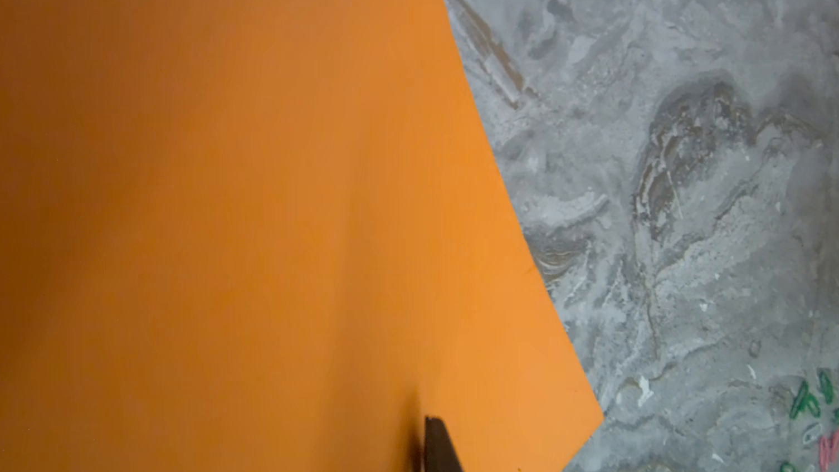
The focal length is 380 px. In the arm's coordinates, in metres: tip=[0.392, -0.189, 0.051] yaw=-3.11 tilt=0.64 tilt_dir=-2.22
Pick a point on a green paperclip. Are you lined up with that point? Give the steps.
Green paperclip: at (822, 375)
Where the gripper would land, going straight down: (414, 436)
Offset right in the picture ~ 0.337 m
Offset up in the picture ~ -0.051 m (measured in the arm's xy plane; from this camera angle, the point appears above the landing spot)
Picture right, in the arm's axes = (cos(yaw), sin(yaw)) = (cos(-3.11), sin(-3.11)) = (-1.000, -0.032)
Picture up, in the arm's axes = (-sin(yaw), cos(yaw)) = (0.032, -1.000)
Move = offset right * picture right + offset up * picture up = 0.337 * (-1.000, -0.032) + (-0.051) * (0.032, -1.000) = (-0.339, 0.040) m
New position = tip + move = (0.392, -0.189) + (-0.339, 0.040) = (0.053, -0.149) m
Distance to move = sqrt((-0.339)**2 + 0.040**2) = 0.341 m
Lined up (within 0.02 m)? 0.341 >= 0.02, so no
